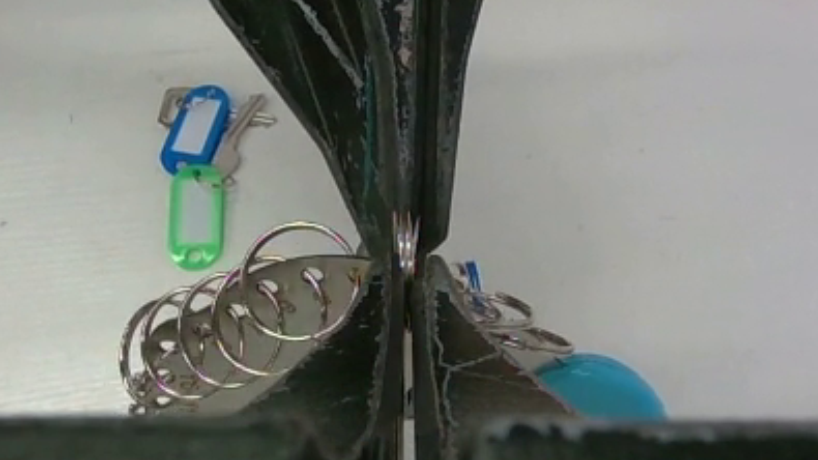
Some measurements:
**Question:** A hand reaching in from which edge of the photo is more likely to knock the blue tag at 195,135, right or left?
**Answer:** left

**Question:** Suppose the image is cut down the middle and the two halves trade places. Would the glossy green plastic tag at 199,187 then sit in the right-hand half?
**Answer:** yes

